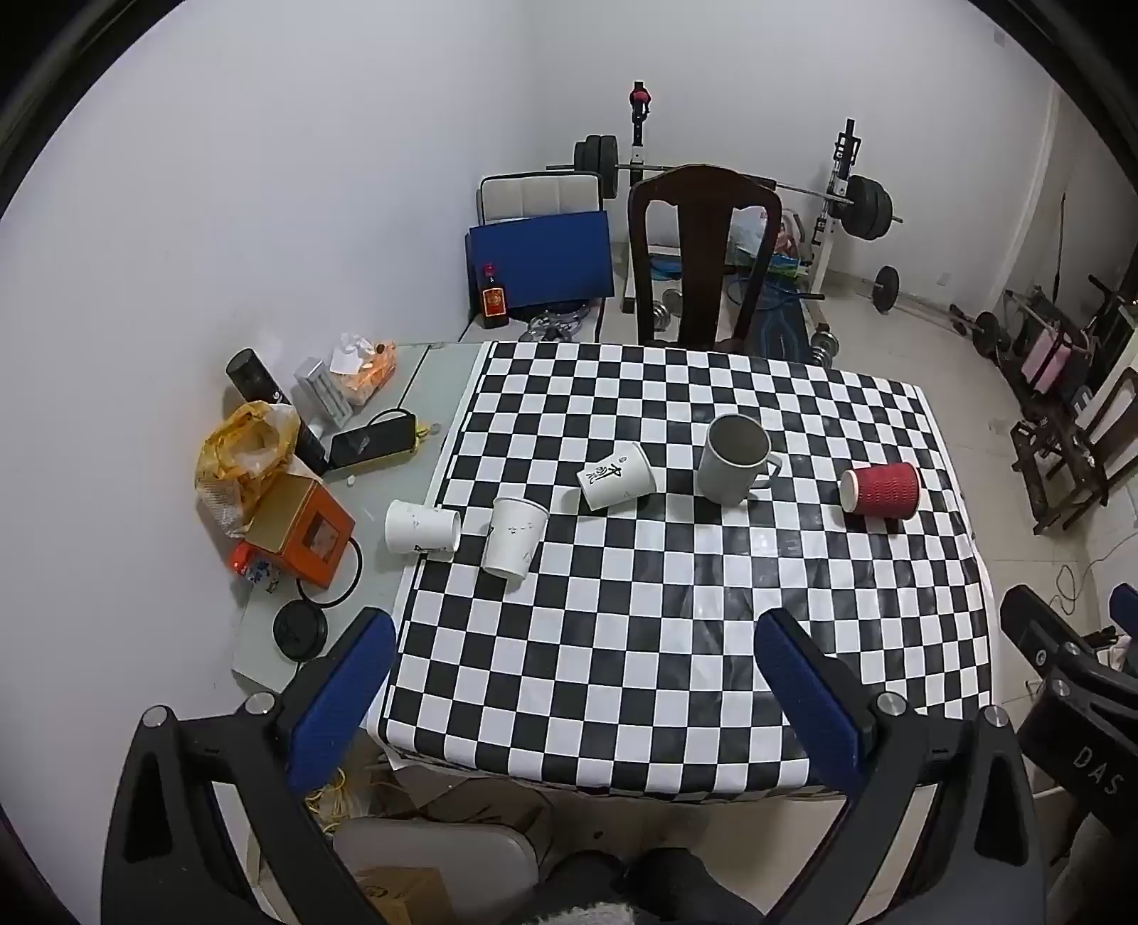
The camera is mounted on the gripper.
Side to side, the width of the white paper cup at [519, 521] is about 0.060 meters.
The orange box at [298, 528] sits 0.472 meters from the camera.
The red ribbed paper cup at [875, 489] appears at a camera distance of 0.494 meters.
The physical length of the white paper cup at [519, 521] comes to roughly 0.097 meters.
